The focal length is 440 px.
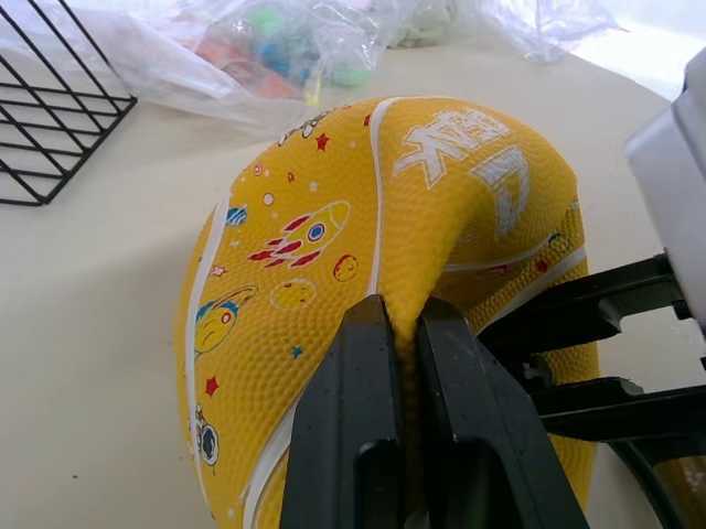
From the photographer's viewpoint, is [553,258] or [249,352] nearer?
[249,352]

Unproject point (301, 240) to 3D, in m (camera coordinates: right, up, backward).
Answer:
(-0.015, 0.007, -0.134)

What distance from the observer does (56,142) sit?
31.6cm

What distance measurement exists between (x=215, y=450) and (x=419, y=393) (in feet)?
0.193

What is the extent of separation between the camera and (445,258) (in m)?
0.086

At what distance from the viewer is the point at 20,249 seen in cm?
24.7

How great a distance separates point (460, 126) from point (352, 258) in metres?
0.041

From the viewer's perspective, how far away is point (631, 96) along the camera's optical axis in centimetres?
53.2

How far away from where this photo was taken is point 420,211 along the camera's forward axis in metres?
0.084

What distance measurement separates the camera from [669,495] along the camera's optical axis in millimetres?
196

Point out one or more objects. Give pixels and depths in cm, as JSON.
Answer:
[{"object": "ball", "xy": [364, 220], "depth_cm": 11.5}]

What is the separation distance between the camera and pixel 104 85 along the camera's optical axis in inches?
14.61

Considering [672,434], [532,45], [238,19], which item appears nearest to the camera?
[672,434]

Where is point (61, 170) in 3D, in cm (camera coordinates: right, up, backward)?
(-19.9, 6.4, -29.4)

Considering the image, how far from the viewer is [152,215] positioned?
0.282 m

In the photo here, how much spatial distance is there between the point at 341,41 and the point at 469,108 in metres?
0.381

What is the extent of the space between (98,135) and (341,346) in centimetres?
34.0

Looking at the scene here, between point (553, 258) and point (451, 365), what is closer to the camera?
point (451, 365)
